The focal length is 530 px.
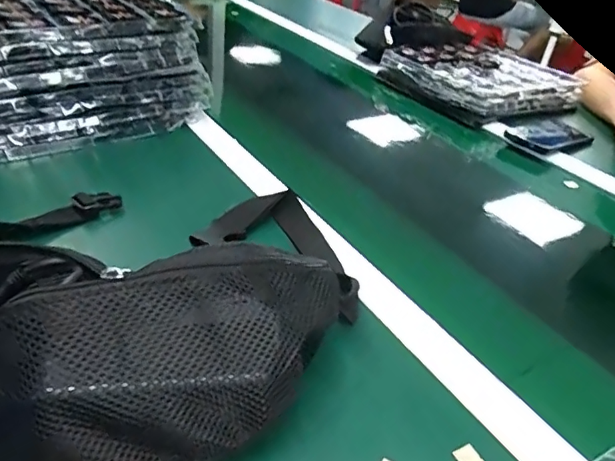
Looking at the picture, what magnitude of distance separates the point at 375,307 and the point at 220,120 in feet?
5.722

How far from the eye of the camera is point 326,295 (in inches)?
14.99

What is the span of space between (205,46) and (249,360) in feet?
4.929

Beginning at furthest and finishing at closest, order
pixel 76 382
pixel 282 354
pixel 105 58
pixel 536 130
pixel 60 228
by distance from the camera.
pixel 536 130, pixel 105 58, pixel 60 228, pixel 282 354, pixel 76 382

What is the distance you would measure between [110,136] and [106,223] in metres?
0.191

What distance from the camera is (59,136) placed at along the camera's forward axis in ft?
2.112

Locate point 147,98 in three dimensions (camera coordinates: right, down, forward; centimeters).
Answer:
(-20.5, -16.9, 68.0)

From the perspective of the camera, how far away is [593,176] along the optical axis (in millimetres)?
782

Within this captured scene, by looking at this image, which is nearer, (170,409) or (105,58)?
(170,409)

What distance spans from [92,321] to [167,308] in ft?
0.133

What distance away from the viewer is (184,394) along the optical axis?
0.295m

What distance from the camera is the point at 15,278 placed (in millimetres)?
314

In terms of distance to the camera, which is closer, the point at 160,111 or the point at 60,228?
the point at 60,228

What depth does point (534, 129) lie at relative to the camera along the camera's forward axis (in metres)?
0.954

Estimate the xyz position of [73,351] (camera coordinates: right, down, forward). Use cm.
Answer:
(-12.3, 6.4, 27.9)

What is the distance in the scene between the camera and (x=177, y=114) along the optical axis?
735mm

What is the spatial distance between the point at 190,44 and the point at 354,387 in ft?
1.683

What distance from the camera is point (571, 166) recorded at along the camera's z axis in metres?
0.787

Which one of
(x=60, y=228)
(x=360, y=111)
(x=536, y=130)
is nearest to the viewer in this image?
(x=60, y=228)

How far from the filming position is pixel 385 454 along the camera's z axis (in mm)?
345

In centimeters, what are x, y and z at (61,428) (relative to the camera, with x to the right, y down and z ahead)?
(-12.8, 10.4, 27.7)

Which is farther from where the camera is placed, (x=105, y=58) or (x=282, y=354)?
(x=105, y=58)
